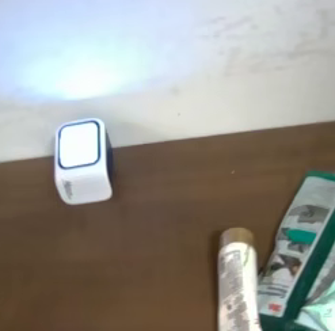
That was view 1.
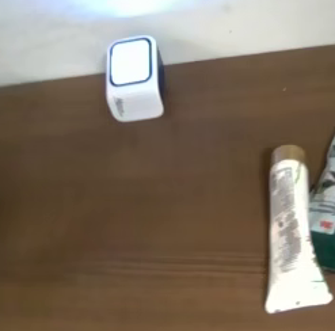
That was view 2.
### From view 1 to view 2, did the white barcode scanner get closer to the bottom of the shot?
no

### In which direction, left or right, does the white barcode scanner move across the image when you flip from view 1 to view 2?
right

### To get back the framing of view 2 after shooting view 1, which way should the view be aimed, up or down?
down

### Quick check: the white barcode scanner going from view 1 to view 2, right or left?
right

